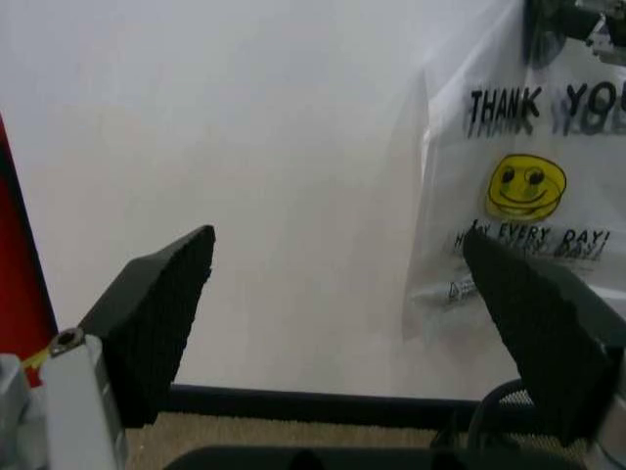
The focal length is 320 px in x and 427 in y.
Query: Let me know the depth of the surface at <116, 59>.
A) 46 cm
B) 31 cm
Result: A
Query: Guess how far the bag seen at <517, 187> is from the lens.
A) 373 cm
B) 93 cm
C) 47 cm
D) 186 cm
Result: C
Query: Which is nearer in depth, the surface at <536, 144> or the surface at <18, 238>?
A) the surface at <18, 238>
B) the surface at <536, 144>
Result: B
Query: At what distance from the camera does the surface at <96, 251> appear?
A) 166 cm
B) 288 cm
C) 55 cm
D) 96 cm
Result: C
